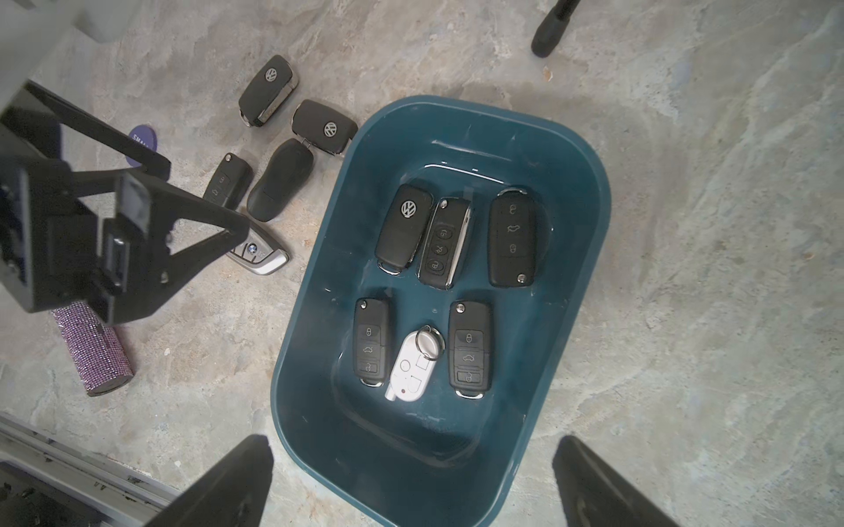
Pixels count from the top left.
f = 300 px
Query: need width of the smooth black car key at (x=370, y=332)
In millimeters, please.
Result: roughly 32 mm
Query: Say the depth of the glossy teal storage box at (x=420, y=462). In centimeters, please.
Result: Maybe 23.6 cm.
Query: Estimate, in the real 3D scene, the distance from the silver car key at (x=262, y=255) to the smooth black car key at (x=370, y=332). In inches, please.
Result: My estimate is 5.4 in.
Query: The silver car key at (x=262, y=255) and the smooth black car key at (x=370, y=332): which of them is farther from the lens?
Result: The silver car key is the more distant one.
